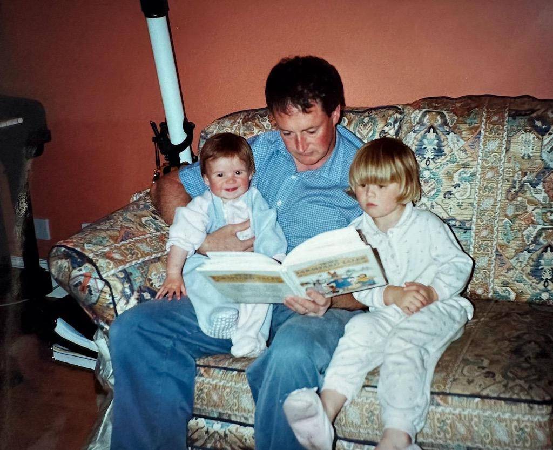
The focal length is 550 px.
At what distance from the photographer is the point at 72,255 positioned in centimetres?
176

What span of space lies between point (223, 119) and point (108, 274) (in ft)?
2.71

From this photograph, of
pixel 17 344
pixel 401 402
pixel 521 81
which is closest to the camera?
pixel 401 402

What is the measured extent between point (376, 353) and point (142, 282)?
31.0 inches

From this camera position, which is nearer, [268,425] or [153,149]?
[268,425]

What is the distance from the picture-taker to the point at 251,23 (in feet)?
7.77

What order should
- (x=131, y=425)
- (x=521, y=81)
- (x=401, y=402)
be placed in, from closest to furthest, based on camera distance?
1. (x=401, y=402)
2. (x=131, y=425)
3. (x=521, y=81)

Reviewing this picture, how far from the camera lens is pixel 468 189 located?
1852 millimetres

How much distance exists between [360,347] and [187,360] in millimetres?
523

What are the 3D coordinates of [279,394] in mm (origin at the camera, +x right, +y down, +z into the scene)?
(8, 438, 1432)

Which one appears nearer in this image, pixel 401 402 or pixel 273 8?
pixel 401 402

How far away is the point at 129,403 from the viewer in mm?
1606

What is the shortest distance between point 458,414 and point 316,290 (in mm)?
473

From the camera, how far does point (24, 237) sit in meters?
2.99

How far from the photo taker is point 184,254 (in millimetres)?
1795

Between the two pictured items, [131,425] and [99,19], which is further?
[99,19]

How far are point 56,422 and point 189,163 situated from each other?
1.14 m

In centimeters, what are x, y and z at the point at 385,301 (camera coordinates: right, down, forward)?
(32, 22, 163)

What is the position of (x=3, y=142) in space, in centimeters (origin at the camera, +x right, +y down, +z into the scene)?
(-130, -39, 264)

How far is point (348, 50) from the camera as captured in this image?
88.0 inches

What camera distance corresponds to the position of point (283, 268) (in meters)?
1.40

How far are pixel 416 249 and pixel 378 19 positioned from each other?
0.99 meters

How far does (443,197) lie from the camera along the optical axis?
1877 millimetres
